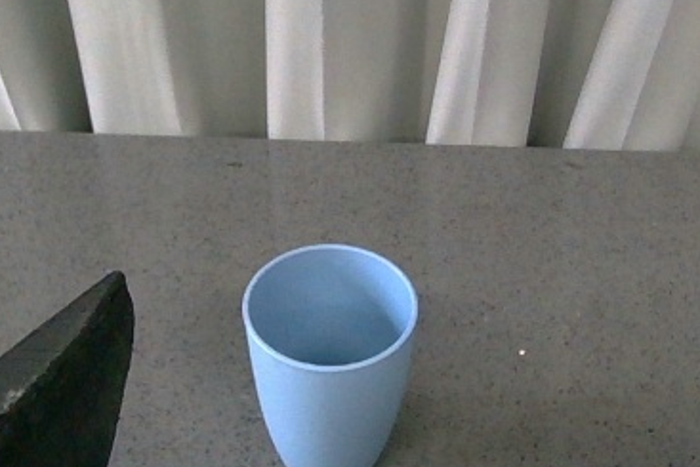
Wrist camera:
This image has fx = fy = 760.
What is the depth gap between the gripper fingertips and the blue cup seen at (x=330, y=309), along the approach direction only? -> Approximately 21.9 cm
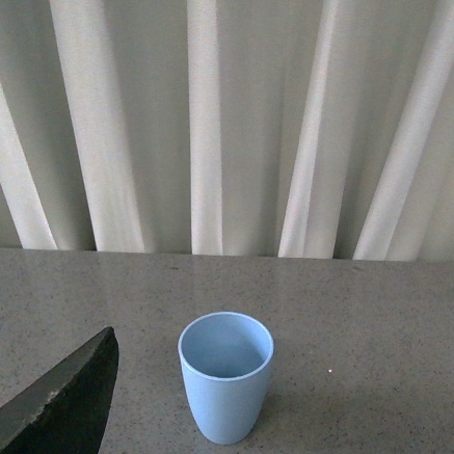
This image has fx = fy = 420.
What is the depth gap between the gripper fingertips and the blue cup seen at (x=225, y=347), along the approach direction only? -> Approximately 21.9 cm
